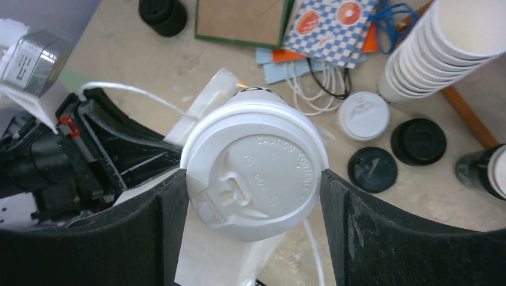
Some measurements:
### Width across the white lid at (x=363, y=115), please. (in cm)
9.1

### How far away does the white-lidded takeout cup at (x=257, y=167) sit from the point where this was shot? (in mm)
144

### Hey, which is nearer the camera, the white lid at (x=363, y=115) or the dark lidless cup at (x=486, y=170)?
dark lidless cup

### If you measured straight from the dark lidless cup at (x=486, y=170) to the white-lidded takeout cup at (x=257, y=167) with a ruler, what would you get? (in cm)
40.9

